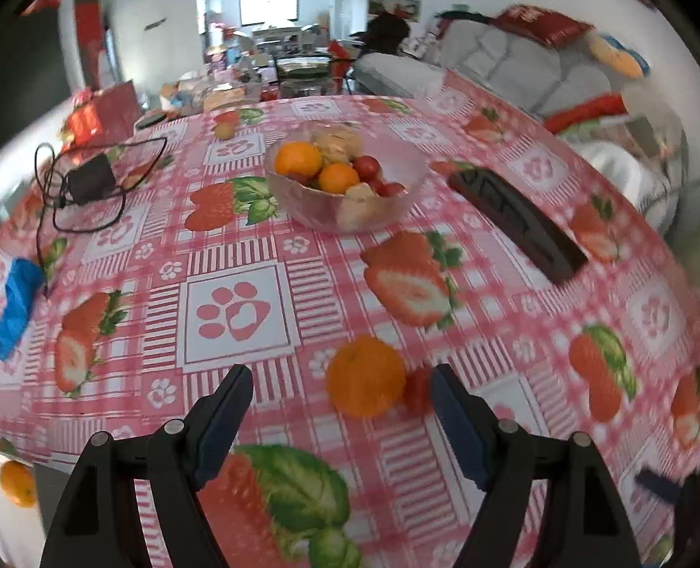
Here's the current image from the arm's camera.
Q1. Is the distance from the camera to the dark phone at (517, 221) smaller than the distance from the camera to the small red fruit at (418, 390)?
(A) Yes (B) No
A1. (B)

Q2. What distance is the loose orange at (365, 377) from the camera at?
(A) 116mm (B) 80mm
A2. (A)

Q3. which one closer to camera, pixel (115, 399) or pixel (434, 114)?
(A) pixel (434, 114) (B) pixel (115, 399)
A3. (B)

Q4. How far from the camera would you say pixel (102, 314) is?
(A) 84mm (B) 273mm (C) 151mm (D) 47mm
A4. (C)

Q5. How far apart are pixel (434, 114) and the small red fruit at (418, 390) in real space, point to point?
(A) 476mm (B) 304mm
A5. (A)

